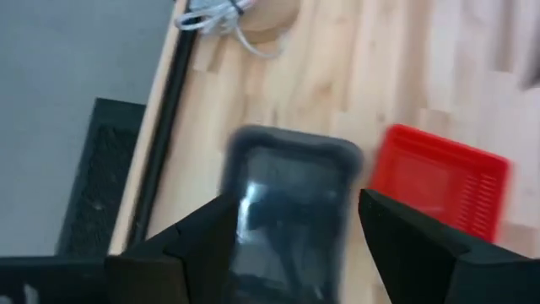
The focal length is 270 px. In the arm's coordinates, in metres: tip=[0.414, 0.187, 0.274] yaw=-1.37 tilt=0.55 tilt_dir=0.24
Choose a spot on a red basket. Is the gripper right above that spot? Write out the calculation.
Red basket: at (437, 174)
Going straight down, the gripper lands at: (286, 209)
Offset right in the image ≈ 0.212 m
Offset up in the image ≈ 0.046 m
Image right, in the arm's axes = (cos(yaw), sin(yaw)) = (cos(-1.37), sin(-1.37)) = (0.199, -0.980)
Image up, in the arm's axes = (-sin(yaw), cos(yaw)) = (0.980, 0.199)
Move = offset right * image right + offset up * image up = 0.212 * (0.199, -0.980) + 0.046 * (0.980, 0.199) = (0.087, -0.199) m
Goal = tip + move = (0.414, 0.187) + (0.087, -0.199) = (0.501, -0.012) m
Distance to move = sqrt(0.087^2 + (-0.199)^2) = 0.217 m
Lined up (within 0.02 m)? 0.217 >= 0.02, so no
